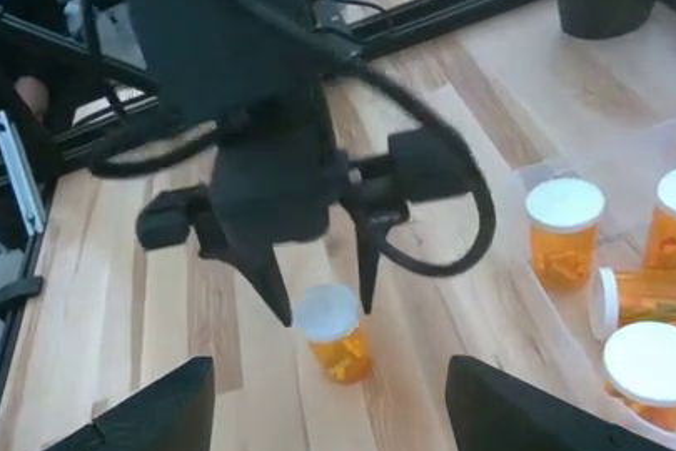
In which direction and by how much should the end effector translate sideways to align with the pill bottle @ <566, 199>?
Right by 171 mm.
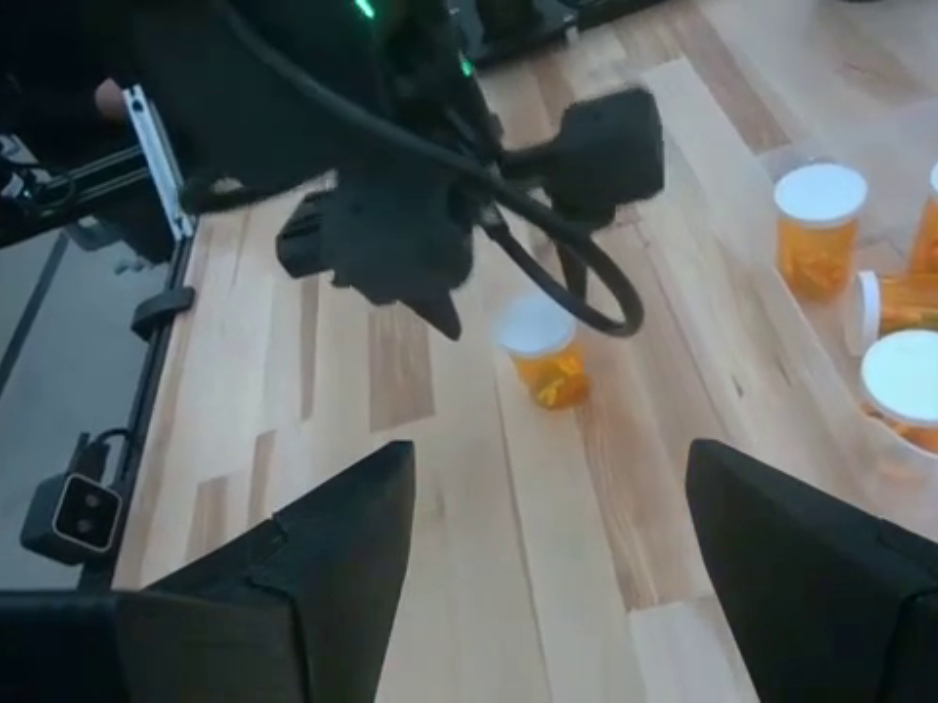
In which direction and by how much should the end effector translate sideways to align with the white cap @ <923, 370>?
Right by 169 mm.
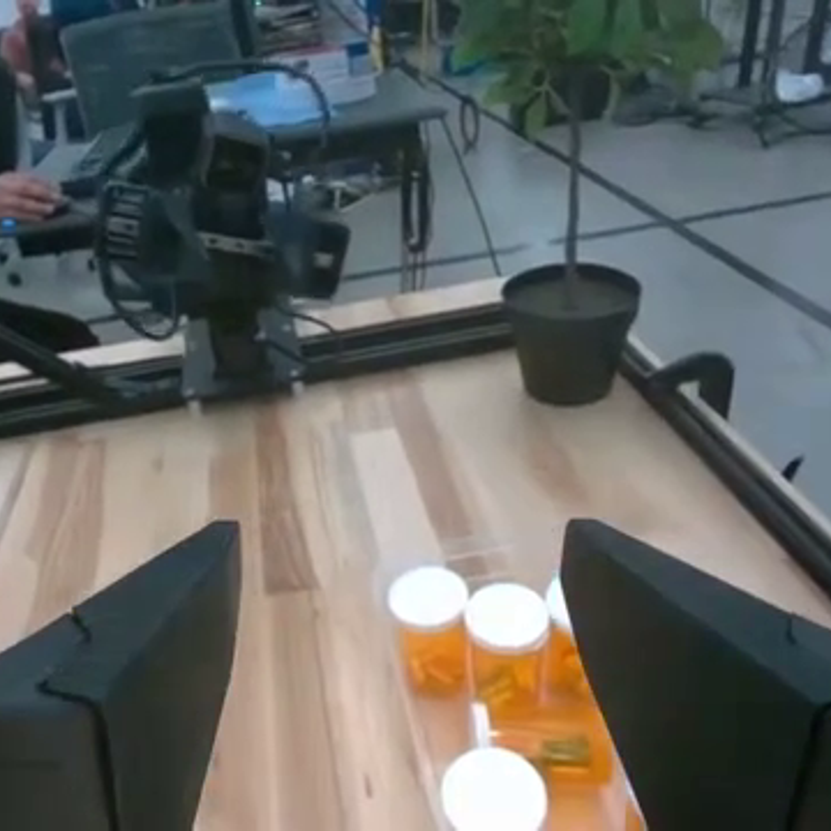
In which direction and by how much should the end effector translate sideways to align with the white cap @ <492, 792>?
Right by 59 mm.
